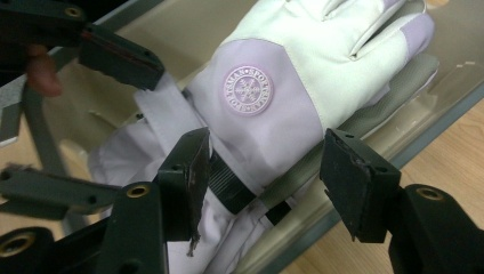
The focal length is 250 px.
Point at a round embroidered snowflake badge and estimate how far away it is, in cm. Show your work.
Position in the image: (248, 86)
Endpoints: (224, 90), (272, 90)
Span in the image = 272 - 224 = 48 px
Physical span ≈ 2.8 cm
Depth = focal length × physical span / span in the image = 250 × 2.8 / 48 = 14.6 cm
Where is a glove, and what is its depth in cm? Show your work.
Position in the image: (287, 81)
Endpoints: (219, 47), (307, 151)
Span in the image = √((307 - 219)² + (151 - 47)²) = 136 px
Physical span ≈ 8.3 cm
Depth = focal length × physical span / span in the image = 250 × 8.3 / 136 = 15.3 cm
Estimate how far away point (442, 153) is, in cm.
18.4
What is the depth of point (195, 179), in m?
0.080
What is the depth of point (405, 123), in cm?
19.3
